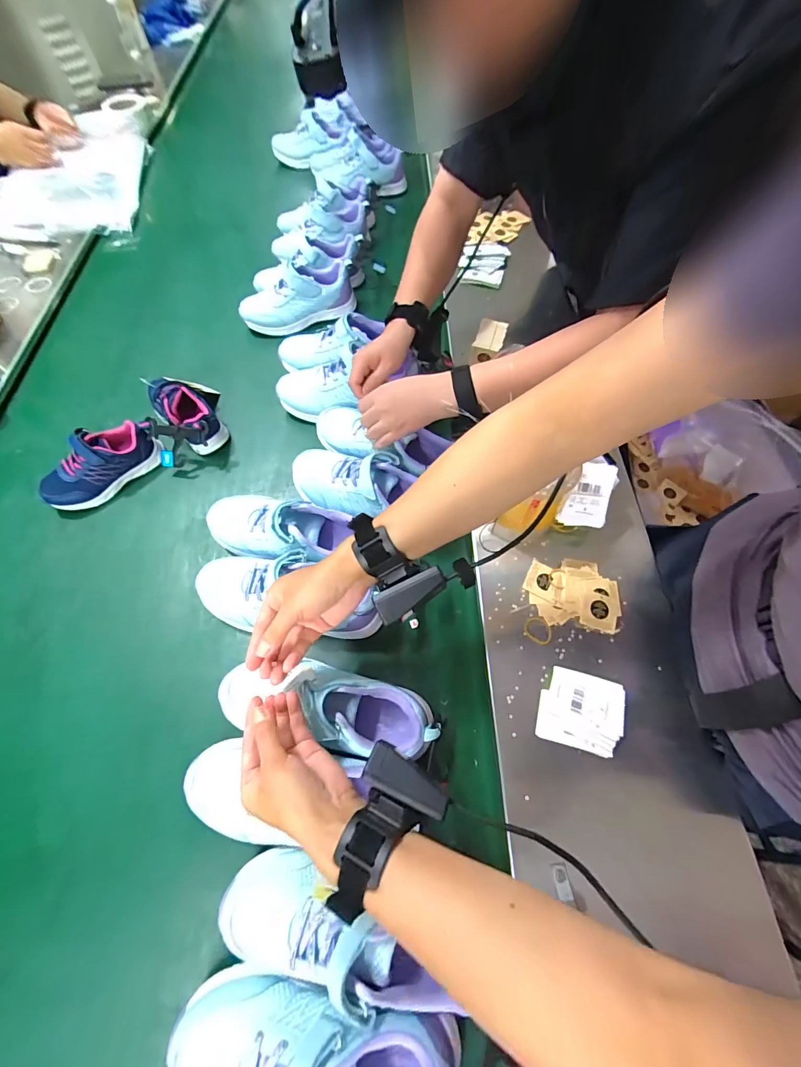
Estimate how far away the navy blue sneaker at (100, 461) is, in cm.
59.7
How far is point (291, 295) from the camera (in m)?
0.713
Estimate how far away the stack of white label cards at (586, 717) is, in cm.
43.6
